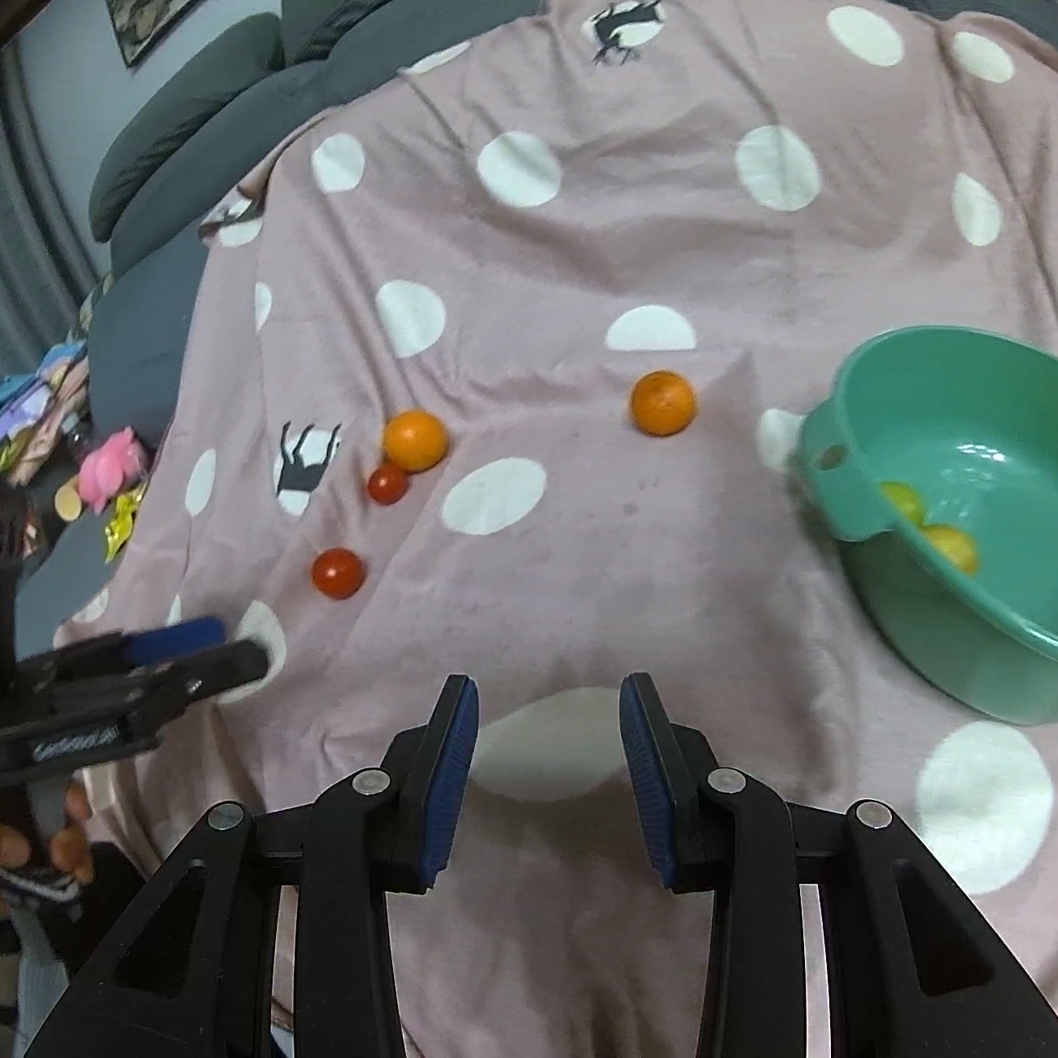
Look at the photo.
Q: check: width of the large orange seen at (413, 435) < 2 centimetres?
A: Nope.
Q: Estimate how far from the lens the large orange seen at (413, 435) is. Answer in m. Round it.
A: Estimated at 0.32 metres.
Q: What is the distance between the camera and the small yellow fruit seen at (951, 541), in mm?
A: The camera is 159 millimetres from the small yellow fruit seen at (951, 541).
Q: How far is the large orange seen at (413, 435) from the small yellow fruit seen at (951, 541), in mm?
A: Best guess: 315 millimetres.
